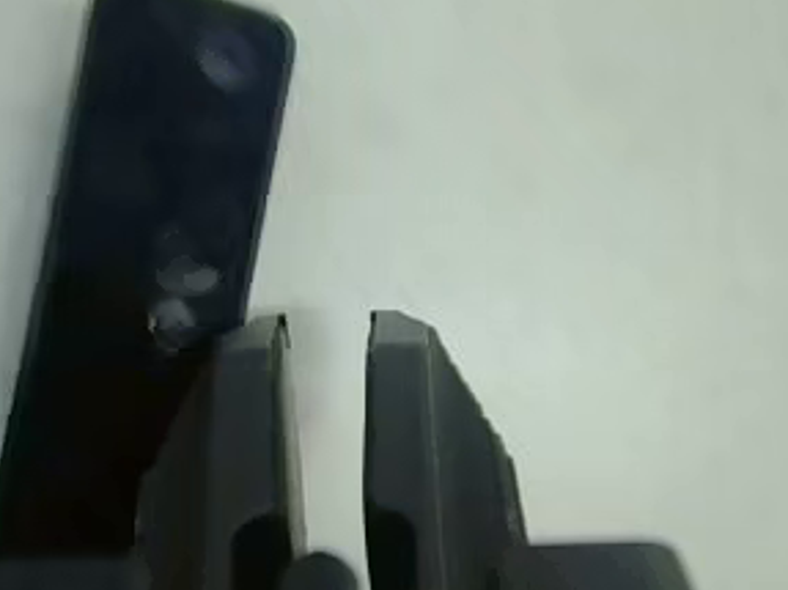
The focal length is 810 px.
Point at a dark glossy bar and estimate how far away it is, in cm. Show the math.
Position in the image: (141, 256)
Edges: (41, 260), (246, 300)
Size in the image = sqrt((246 - 41)**2 + (300 - 260)**2) = 209 px
Physical size ~ 2.9 cm
Distance from the camera = focal length * physical size / size in the image = 810 * 2.9 / 209 = 11.2 cm
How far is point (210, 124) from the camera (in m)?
0.117
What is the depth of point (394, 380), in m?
0.093
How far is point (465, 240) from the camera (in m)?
0.141
